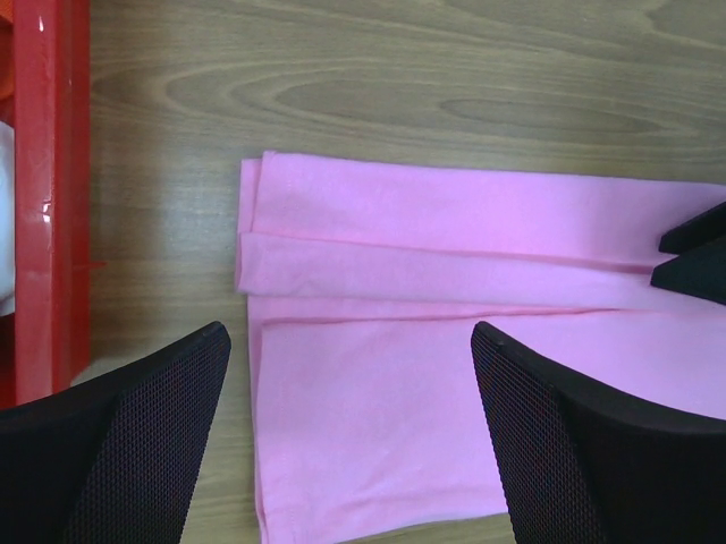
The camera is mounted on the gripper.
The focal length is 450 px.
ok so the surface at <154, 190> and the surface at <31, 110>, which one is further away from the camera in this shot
The surface at <154, 190>.

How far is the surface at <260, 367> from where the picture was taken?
Around 9.8 inches.

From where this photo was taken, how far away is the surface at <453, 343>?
Around 10.7 inches.

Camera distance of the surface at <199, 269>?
Around 9.5 inches.

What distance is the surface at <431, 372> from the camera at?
Around 10.6 inches.

